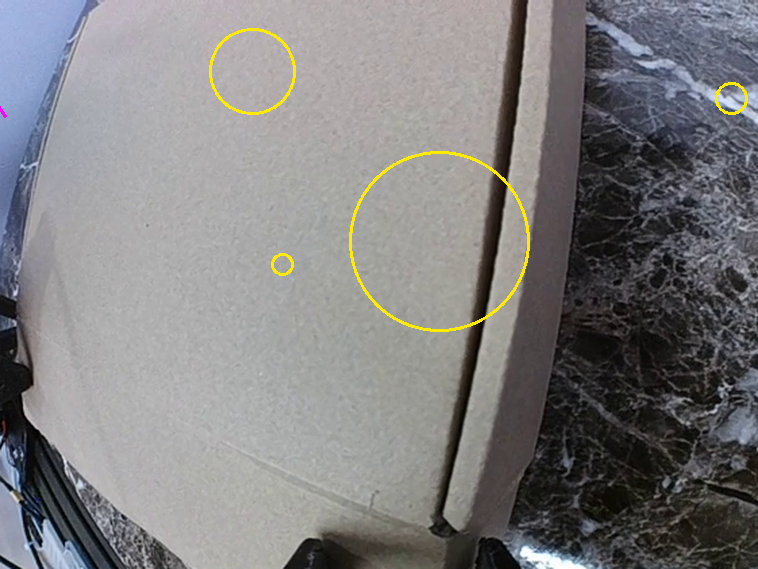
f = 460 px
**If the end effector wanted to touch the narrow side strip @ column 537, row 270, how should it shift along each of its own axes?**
The hand-frame displacement from the fingertips to the narrow side strip @ column 537, row 270 is 0.023 meters to the right, 0.062 meters up and 0.013 meters forward.

